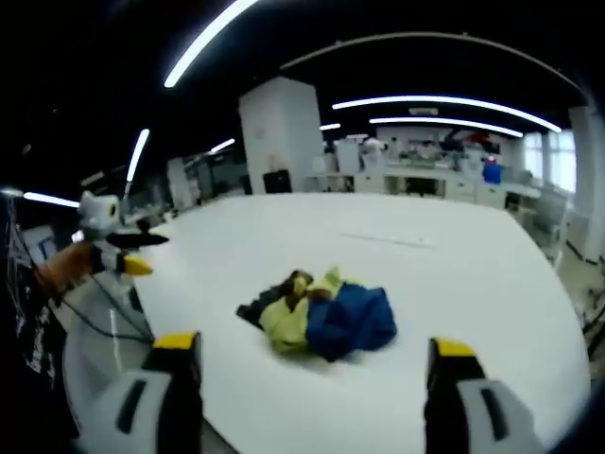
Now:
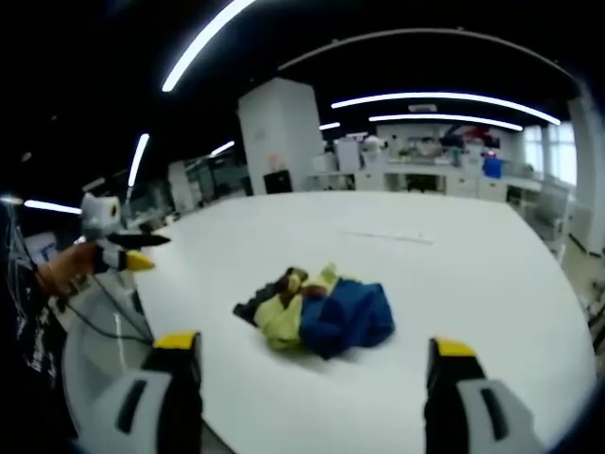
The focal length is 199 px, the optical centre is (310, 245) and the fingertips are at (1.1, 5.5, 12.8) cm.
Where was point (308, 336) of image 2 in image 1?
[314, 339]
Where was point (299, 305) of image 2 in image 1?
[305, 308]
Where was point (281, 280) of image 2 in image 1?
[286, 283]
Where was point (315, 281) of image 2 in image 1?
[320, 284]
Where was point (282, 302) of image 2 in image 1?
[288, 305]
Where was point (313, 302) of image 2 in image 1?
[318, 305]
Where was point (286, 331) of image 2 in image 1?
[293, 334]
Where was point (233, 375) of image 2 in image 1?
[236, 377]
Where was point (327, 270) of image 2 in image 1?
[331, 273]
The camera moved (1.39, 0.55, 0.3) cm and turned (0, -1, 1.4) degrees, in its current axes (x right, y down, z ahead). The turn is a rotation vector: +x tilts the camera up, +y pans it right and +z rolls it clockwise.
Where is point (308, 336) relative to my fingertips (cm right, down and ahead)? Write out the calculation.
In image 1: (314, 339)
Lens distortion: small
With the camera's turn undone = (314, 339) rotated by (0, 1, -1.4) degrees = (320, 339)
Parallax in x = 320 − 308 = 12 px
Pixels from centre = 320 − 310 = 10 px
Depth = (focal length × move right − pixels from centre × move ahead) / parallax = (199 × 1.39 − 10 × 0.3) / 12 = (276.61 − 3) / 12 = 273.61 / 12 = 22.8 cm
Right of the camera ≈ -0.3 cm
Down from the camera ≈ 11.3 cm
From the fingertips = (right, down, depth) − fingertips = (-0.3, 11.3, 22.8) − (1.1, 5.5, 12.8) = (-1.4, 5.8, 10.0) cm
Between the fingers? no
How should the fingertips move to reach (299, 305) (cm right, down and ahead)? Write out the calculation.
In image 1: (305, 308)
Lens distortion: small
With the camera's turn undone = (305, 308) rotated by (0, 1, -1.4) degrees = (310, 308)
Parallax in x = 310 − 299 = 11 px
Pixels from centre = 310 − 310 = 0 px
Depth = (focal length × move right − pixels from centre × move ahead) / parallax = (199 × 1.39 − 0 × 0.3) / 11 = (276.61 − 0) / 11 = 276.61 / 11 = 25.1 cm
Right of the camera ≈ -1.5 cm
Down from the camera ≈ 7.8 cm
From the fingertips = (right, down, depth) − fingertips = (-1.5, 7.8, 25.1) − (1.1, 5.5, 12.8) = (-2.6, 2.3, 12.3) cm
Between the fingers? no
